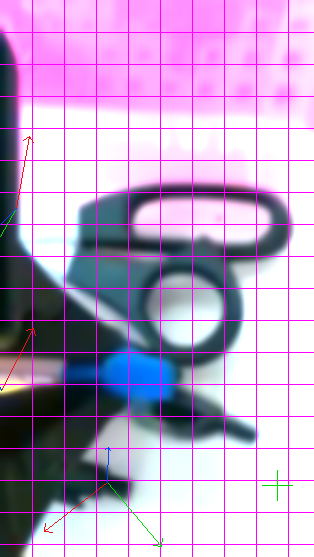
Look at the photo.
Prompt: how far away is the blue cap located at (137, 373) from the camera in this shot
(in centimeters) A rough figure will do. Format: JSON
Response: {"estimate_cm": 9}

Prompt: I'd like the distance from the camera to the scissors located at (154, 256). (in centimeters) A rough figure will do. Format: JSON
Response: {"estimate_cm": 15}

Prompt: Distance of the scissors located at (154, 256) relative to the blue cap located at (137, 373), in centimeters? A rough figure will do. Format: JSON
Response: {"estimate_cm": 6}

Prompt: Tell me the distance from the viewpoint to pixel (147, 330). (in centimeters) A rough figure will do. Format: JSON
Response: {"estimate_cm": 13}

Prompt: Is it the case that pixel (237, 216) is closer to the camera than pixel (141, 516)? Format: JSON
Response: {"estimate": false}

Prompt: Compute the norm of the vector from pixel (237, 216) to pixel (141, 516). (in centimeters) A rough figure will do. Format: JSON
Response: {"estimate_cm": 10}

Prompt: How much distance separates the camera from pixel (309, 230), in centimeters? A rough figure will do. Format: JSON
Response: {"estimate_cm": 14}

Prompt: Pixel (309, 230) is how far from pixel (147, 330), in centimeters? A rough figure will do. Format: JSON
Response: {"estimate_cm": 6}

